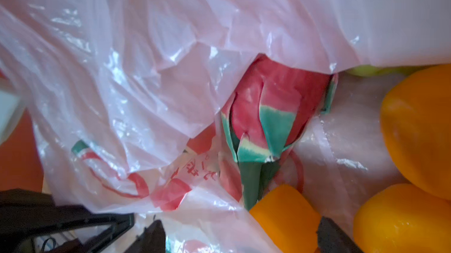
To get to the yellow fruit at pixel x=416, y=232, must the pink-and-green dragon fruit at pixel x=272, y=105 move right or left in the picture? Right.
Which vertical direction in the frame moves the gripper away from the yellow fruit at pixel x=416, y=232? Up.
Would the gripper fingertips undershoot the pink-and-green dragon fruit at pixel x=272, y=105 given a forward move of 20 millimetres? Yes.
